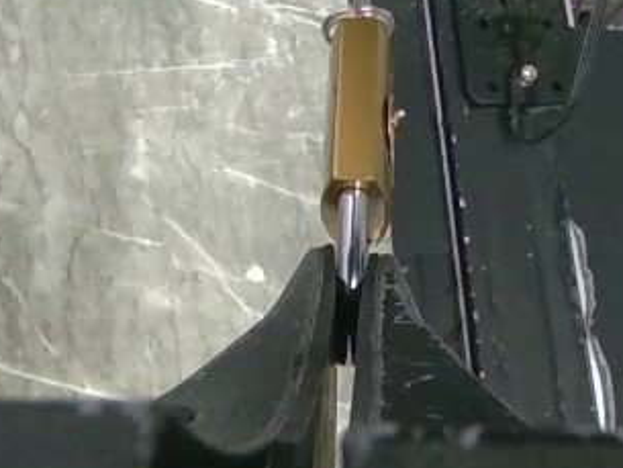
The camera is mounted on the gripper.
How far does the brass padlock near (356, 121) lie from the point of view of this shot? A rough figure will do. From the viewpoint of this photo, the brass padlock near (356, 121) is 13 cm away.
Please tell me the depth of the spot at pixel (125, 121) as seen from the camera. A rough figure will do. Relative to the camera, the spot at pixel (125, 121) sits at a depth of 43 cm.
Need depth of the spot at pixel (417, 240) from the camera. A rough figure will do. The estimated depth of the spot at pixel (417, 240) from the camera is 43 cm.
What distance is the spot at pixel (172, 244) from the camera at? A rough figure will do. The camera is separated from the spot at pixel (172, 244) by 42 cm.
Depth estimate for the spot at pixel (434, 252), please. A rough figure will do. Seen from the camera, the spot at pixel (434, 252) lies at a depth of 43 cm.
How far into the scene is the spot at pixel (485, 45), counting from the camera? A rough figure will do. From the viewpoint of this photo, the spot at pixel (485, 45) is 45 cm away.
